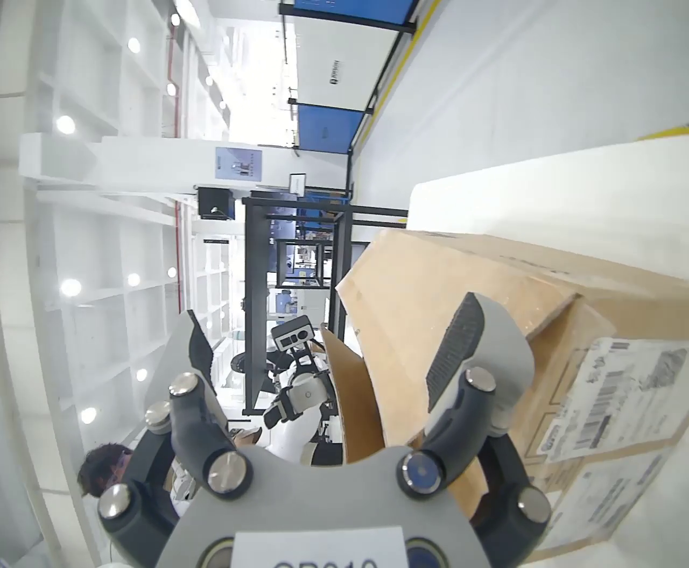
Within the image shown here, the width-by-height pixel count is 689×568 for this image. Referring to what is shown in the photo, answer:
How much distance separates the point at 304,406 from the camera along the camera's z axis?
388 millimetres

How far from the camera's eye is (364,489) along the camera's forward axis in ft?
0.205

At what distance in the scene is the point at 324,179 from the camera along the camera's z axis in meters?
4.012

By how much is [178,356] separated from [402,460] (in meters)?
0.079

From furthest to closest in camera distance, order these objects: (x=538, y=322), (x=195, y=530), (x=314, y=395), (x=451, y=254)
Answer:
(x=314, y=395) > (x=451, y=254) > (x=538, y=322) > (x=195, y=530)

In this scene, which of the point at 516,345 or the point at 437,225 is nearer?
the point at 516,345

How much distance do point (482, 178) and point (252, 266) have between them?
2.468 feet

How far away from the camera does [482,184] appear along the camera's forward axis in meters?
0.396

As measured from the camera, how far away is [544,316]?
0.117 m

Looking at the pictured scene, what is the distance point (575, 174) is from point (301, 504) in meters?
0.359

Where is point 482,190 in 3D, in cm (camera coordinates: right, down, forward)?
(23.9, -14.9, 39.5)

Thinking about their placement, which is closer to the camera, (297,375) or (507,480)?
(507,480)

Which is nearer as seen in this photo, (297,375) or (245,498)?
(245,498)

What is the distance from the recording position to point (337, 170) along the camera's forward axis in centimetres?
401.7

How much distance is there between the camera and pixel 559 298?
0.373 feet

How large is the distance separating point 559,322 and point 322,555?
12.9cm

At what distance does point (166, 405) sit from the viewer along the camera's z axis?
0.076 meters

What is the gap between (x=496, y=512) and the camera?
0.215 feet

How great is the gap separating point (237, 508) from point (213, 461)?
12 mm

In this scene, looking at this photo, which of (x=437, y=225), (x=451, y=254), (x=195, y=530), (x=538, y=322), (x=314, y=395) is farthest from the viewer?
(x=437, y=225)

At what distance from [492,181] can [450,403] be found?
41.2 cm

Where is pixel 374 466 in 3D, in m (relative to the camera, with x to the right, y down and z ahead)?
(0.011, 0.045, 0.064)

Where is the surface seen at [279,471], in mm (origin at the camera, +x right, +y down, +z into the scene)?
(-13, 46, 65)
